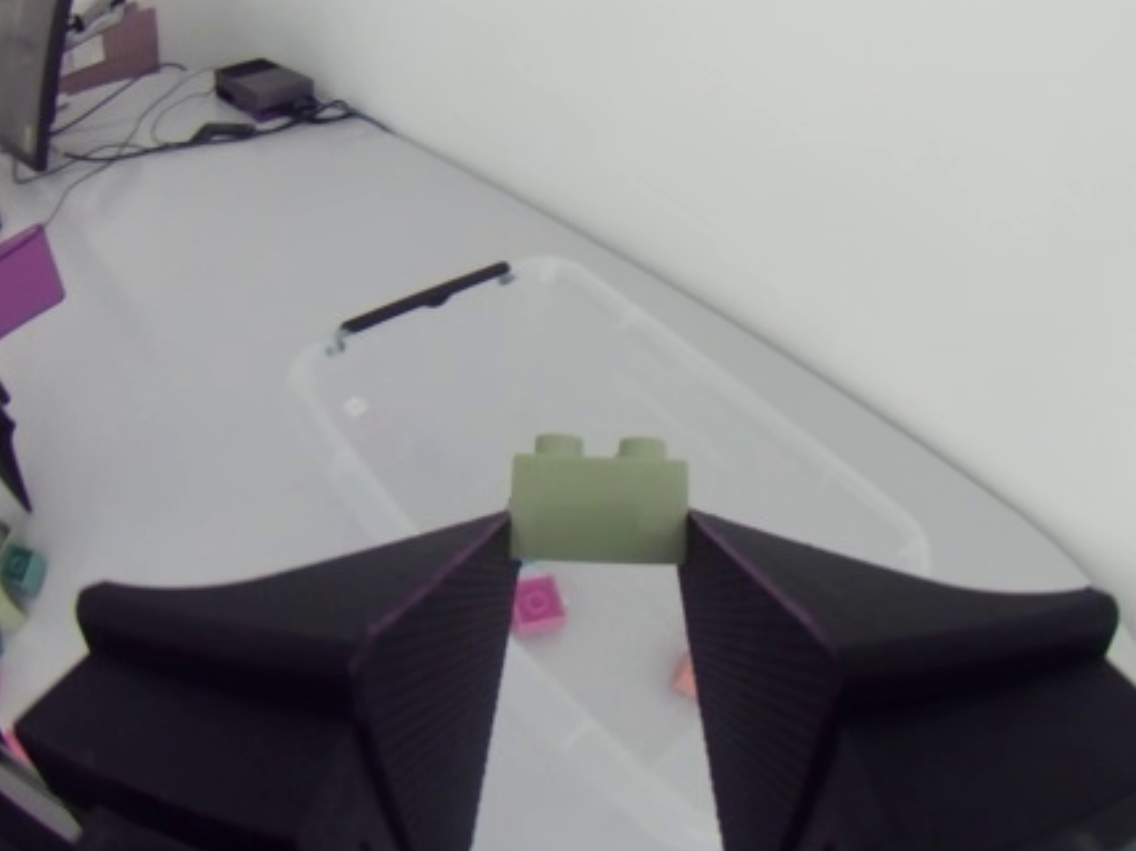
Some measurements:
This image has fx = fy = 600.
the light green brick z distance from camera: 10.2 centimeters.
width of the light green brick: 1.9 centimeters.
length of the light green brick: 3.1 centimeters.
